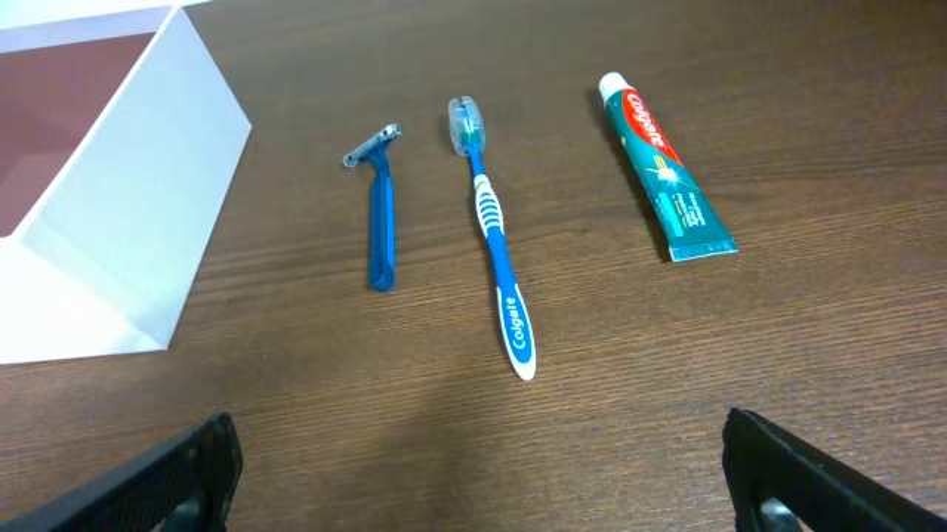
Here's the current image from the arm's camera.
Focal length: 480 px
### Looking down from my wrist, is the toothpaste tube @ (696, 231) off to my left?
nope

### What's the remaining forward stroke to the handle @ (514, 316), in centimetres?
about 12.8 centimetres

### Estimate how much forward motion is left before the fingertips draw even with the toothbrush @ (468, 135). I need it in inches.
about 9.4 inches

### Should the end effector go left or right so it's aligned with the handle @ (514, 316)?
right

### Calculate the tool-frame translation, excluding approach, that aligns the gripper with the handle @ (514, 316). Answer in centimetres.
right by 2.1 centimetres; down by 4.8 centimetres

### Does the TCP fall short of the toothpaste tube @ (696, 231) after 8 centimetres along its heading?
yep

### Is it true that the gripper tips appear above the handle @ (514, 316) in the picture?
nope

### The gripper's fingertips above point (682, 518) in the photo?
yep

